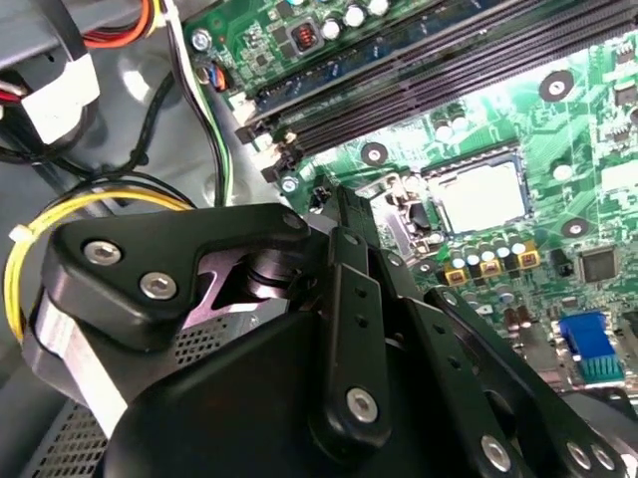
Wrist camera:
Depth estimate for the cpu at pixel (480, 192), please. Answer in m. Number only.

0.176

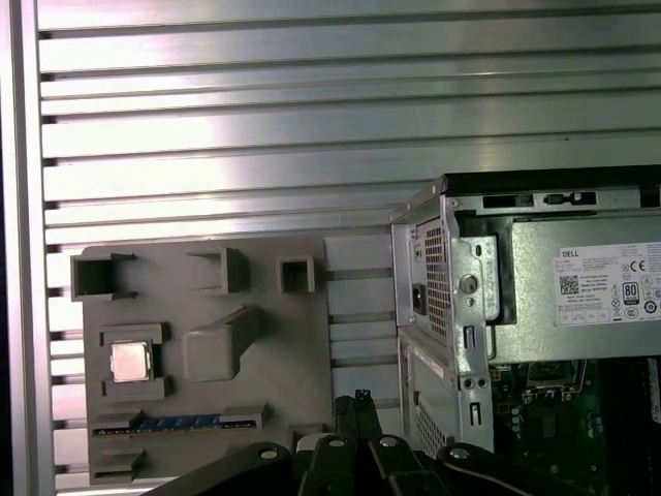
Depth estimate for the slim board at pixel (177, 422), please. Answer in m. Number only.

0.349

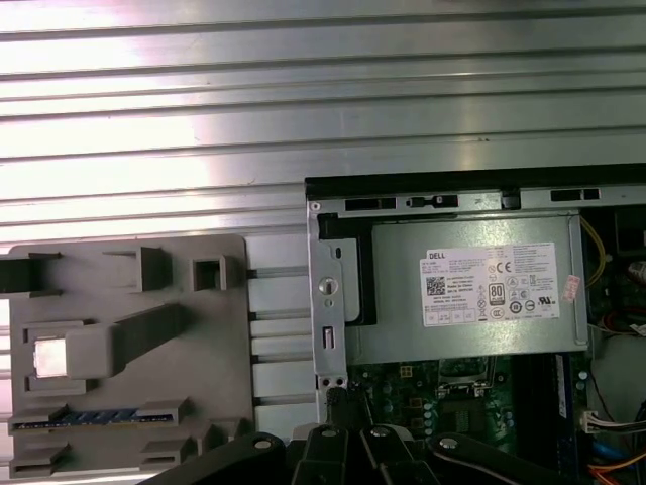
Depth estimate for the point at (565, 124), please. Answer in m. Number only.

0.389

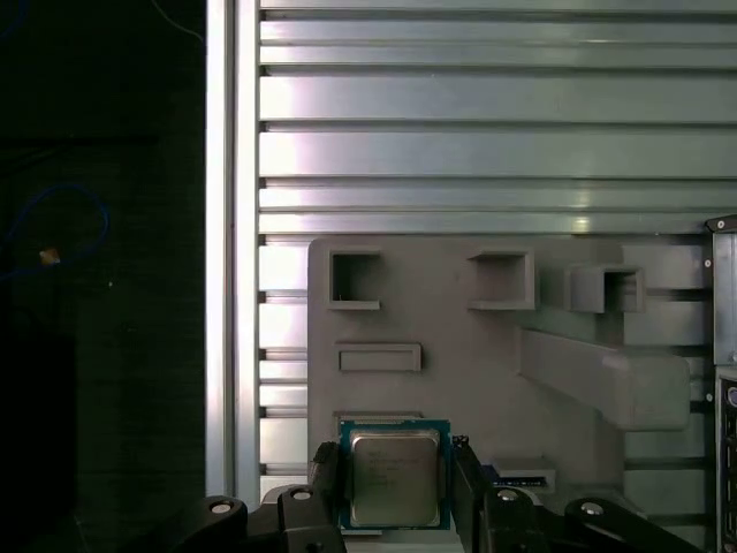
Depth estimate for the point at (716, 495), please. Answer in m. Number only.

0.312

